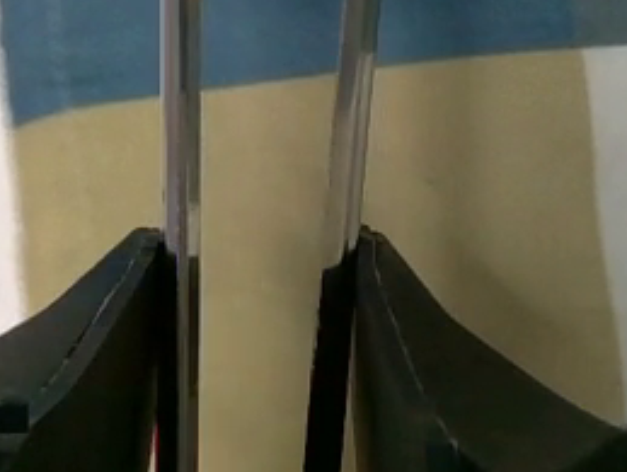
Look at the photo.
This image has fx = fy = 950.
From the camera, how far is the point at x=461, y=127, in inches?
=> 7.8 in.
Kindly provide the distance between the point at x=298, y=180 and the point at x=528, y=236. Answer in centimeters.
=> 5.3 cm.
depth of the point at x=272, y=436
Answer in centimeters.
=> 22.7 cm.
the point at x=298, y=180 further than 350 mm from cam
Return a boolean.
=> False
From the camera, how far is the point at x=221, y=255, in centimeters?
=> 22.7 cm.
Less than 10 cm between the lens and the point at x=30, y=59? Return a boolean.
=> False
